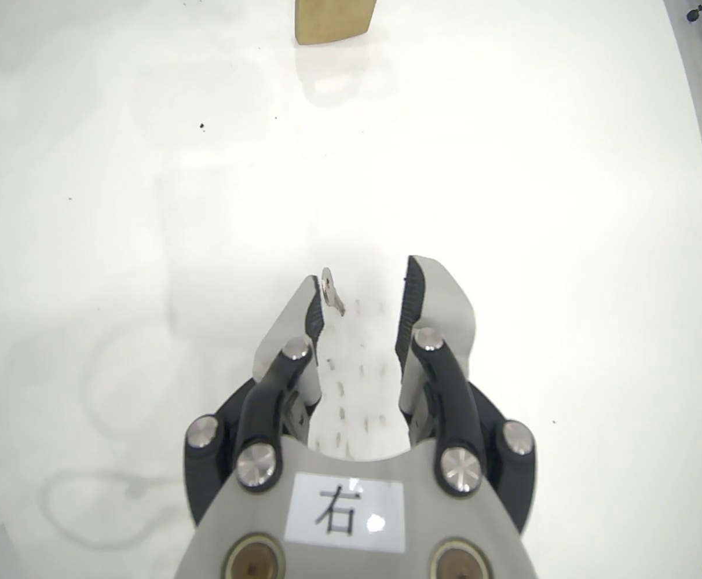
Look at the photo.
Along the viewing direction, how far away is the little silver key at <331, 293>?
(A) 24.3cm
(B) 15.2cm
(B)
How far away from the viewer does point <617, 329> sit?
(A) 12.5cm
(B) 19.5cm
(B)
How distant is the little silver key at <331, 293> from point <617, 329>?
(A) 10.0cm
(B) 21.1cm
(B)
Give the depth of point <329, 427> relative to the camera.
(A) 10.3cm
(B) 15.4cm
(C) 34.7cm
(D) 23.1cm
(B)
